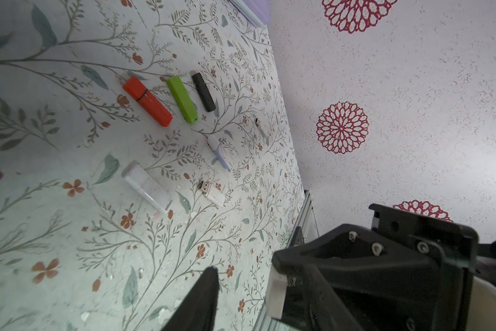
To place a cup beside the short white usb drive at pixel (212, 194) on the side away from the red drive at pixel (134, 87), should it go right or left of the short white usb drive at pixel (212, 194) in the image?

right

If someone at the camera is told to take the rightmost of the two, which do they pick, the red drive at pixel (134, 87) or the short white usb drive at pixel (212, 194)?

the short white usb drive

